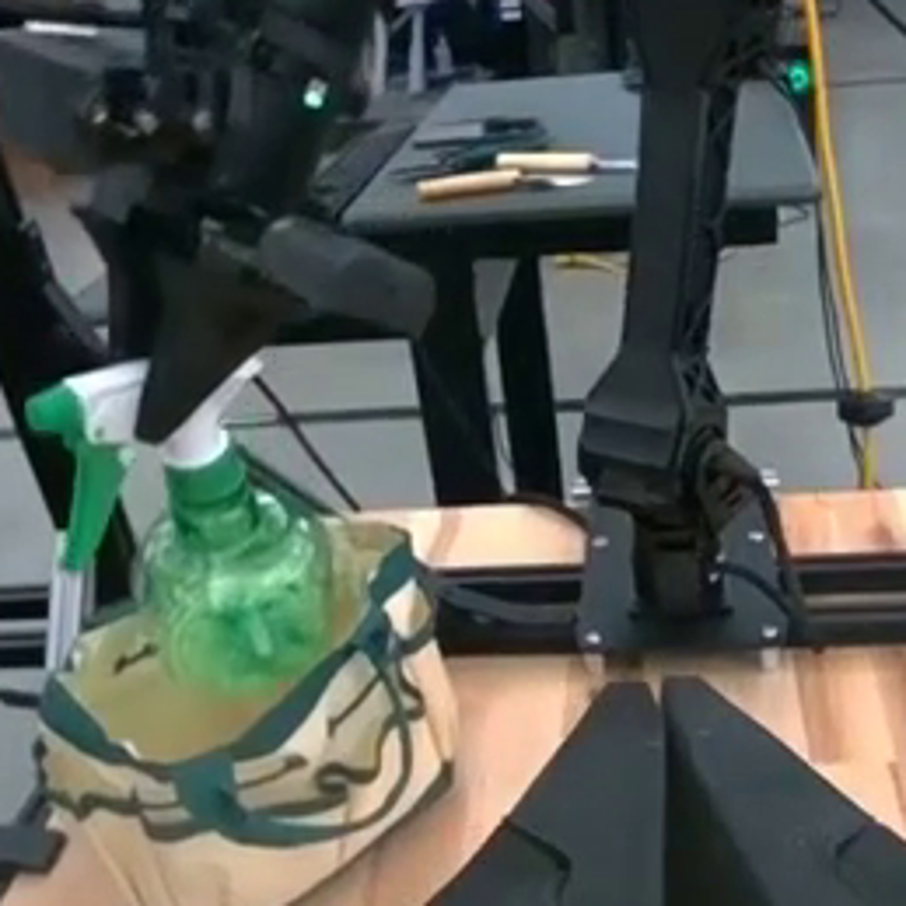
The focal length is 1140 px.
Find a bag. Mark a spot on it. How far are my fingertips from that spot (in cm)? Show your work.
Where the fingertips would meet: pixel (656, 727), depth ≈ 10.9 cm
Bag: pixel (232, 795), depth ≈ 47.7 cm
Ahead = object depth - fingertip depth = 47.7 - 10.9 = 36.8 cm
Right of the fingertips ≈ -14.2 cm
Down from the fingertips ≈ 9.1 cm
Straight-line distance = √(ahead² + right² + down²) = √(36.8² + (-14.2)² + 9.1²) = 40.5 cm
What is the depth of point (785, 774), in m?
0.083
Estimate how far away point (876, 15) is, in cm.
677.8
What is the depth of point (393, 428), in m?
2.990
